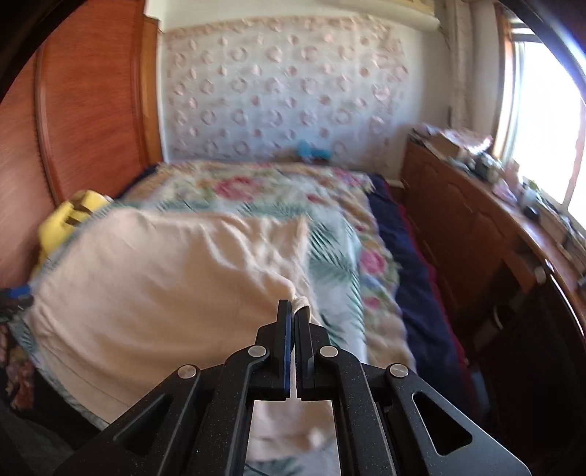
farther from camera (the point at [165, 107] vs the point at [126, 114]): The point at [165, 107].
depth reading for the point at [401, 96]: 1.52 m.
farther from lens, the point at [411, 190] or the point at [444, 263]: The point at [411, 190].
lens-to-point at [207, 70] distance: 1.50 m.
